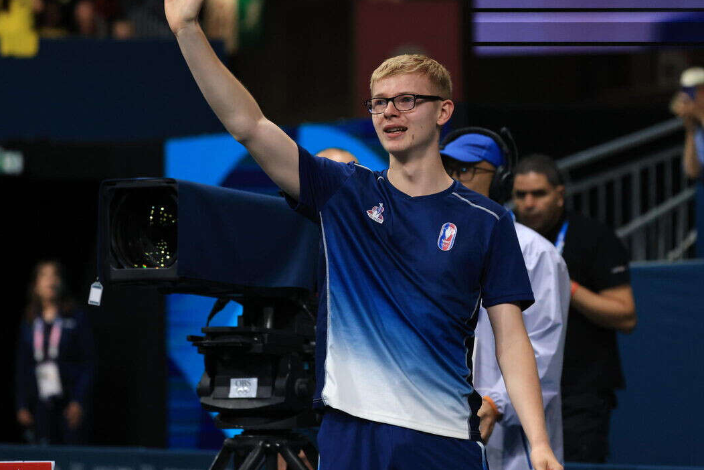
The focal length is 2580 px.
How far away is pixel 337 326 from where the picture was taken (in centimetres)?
623

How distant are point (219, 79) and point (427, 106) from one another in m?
0.65

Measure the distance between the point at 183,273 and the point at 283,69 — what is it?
29179mm

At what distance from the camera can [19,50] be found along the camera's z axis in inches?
936

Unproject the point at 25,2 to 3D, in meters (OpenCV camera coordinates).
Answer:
(-3.07, -2.19, 24.30)

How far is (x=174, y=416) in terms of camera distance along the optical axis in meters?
20.9

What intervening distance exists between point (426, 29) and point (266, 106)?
36.4 feet

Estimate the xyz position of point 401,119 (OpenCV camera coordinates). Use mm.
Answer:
(119, -280, 6240)

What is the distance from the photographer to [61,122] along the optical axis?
77.7 feet

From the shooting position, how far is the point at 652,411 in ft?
51.4

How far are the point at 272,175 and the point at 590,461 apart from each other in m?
4.93

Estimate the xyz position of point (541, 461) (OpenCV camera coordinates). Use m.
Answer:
(0.43, 0.52, 5.93)

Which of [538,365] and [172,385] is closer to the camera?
[538,365]

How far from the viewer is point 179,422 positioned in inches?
818

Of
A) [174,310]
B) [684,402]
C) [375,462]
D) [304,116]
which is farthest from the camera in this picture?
[304,116]

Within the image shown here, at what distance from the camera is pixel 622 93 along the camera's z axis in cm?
3030

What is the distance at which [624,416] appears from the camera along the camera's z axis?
15.9m

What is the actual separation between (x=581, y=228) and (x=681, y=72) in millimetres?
18026

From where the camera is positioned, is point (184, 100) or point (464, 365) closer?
point (464, 365)

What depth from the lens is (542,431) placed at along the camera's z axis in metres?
6.07

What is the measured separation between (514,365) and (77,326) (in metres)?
14.5

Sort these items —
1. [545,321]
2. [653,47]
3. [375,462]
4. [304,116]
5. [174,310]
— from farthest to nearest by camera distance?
[304,116], [653,47], [174,310], [545,321], [375,462]

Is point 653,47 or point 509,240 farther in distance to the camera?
point 653,47
